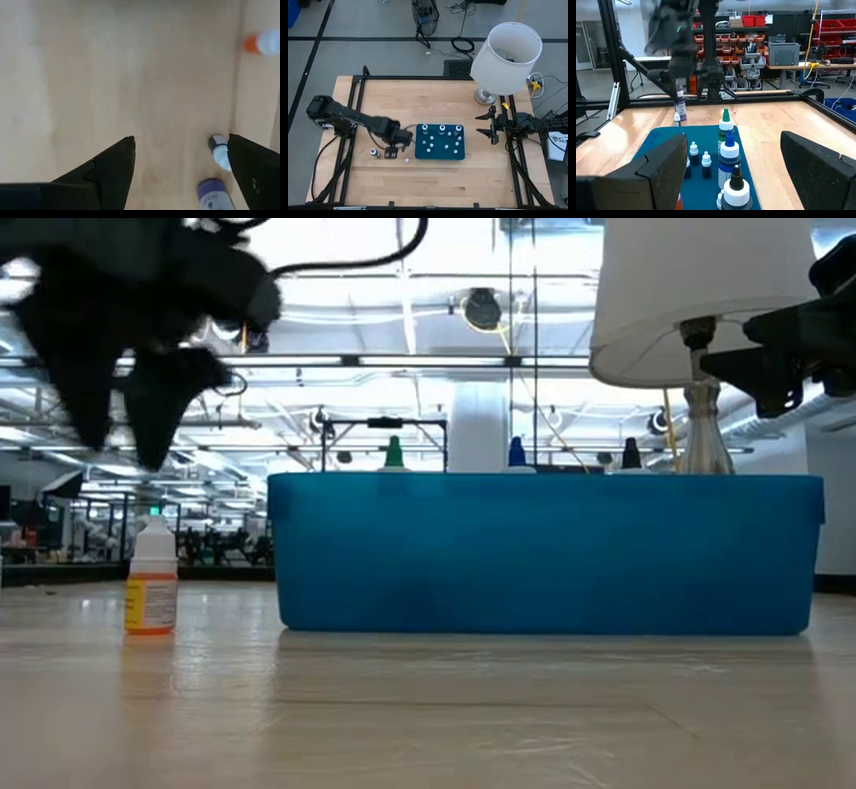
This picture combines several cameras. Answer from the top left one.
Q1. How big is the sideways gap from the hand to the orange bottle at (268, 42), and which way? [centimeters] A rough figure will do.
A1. About 7 centimeters to the right.

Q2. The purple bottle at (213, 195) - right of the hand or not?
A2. Yes.

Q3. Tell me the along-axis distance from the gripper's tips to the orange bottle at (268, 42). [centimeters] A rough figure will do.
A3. I'd say 6 centimeters.

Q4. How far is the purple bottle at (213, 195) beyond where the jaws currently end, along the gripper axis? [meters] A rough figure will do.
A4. 0.05 meters forward.

